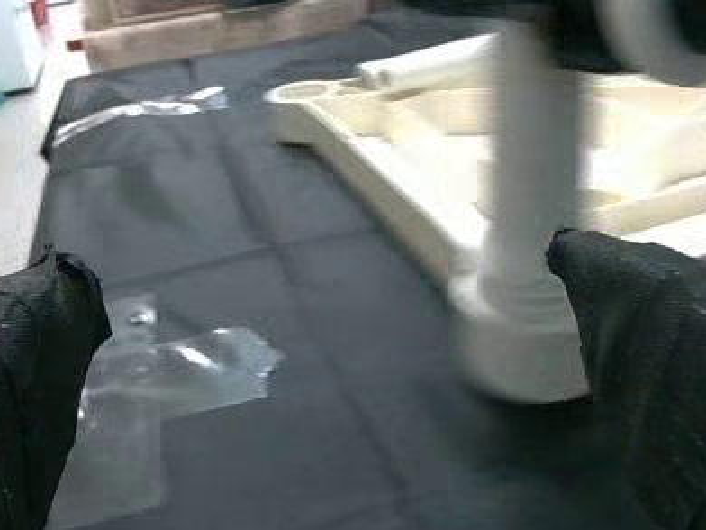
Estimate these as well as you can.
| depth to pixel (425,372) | 317 mm |
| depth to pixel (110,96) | 754 mm |
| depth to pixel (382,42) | 821 mm |
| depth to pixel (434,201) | 391 mm |
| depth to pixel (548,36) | 218 mm |
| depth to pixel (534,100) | 237 mm |
